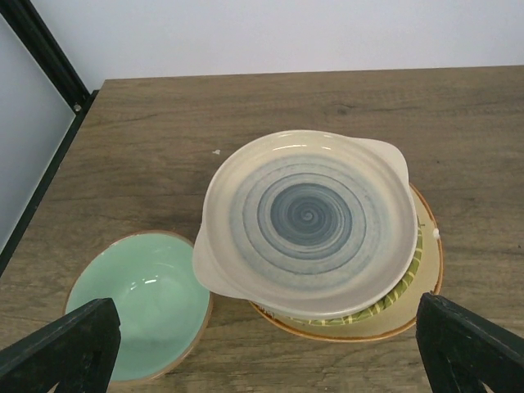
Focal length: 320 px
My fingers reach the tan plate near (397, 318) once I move 106 millimeters right, 125 millimeters down and 122 millimeters forward.
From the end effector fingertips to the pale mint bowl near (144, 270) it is 226 millimeters.
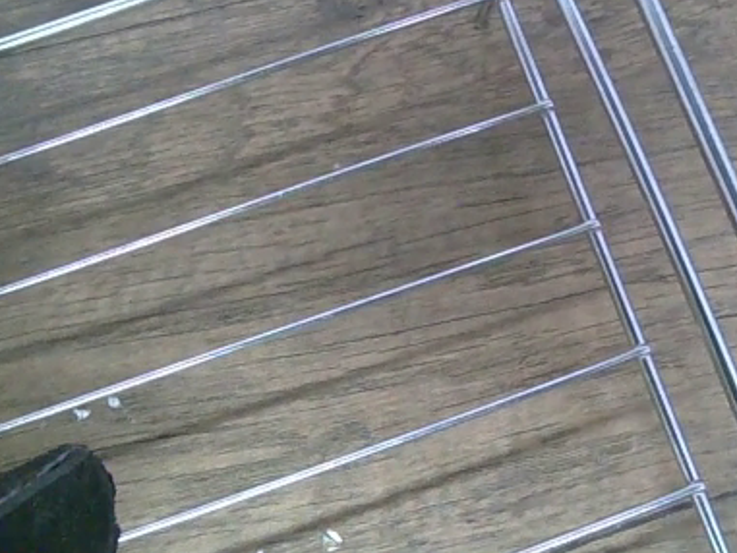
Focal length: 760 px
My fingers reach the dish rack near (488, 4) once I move 6 millimeters right, 38 millimeters up and 142 millimeters forward.
